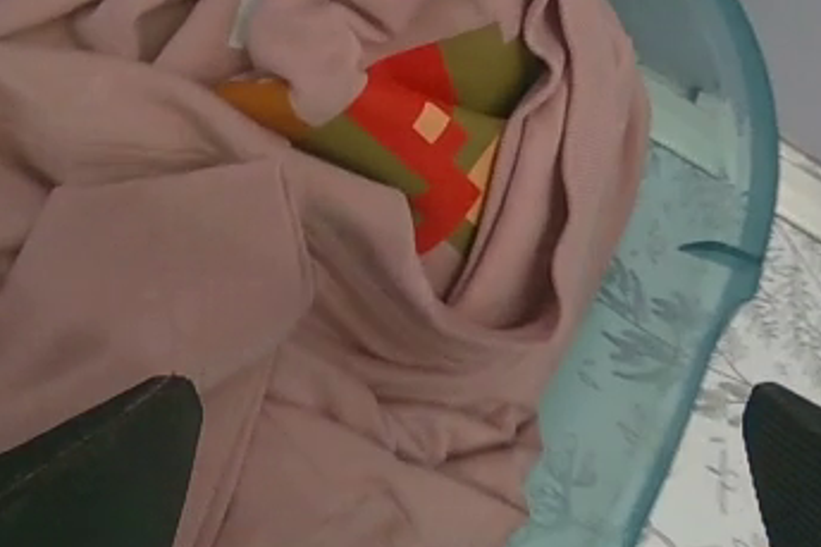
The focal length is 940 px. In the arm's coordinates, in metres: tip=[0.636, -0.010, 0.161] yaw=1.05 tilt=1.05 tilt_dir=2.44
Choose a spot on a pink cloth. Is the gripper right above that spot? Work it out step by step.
Pink cloth: at (1, 218)
Where the gripper would land: (377, 409)
Gap right in the image ≈ -0.081 m
Gap up in the image ≈ 0.038 m
Image right, in the arm's axes = (cos(yaw), sin(yaw)) = (cos(1.05), sin(1.05)) = (0.498, 0.867)
Image up, in the arm's axes = (-sin(yaw), cos(yaw)) = (-0.867, 0.498)
Move = gap right × image right + gap up × image up = -0.081 × (0.498, 0.867) + 0.038 × (-0.867, 0.498) = (-0.073, -0.051) m
Target = tip + move = (0.636, -0.010) + (-0.073, -0.051) = (0.563, -0.061) m
Distance to move = √((-0.073)² + (-0.051)²) = 0.089 m
Lined up (within 0.02 m)? 0.089 ≥ 0.02, so no
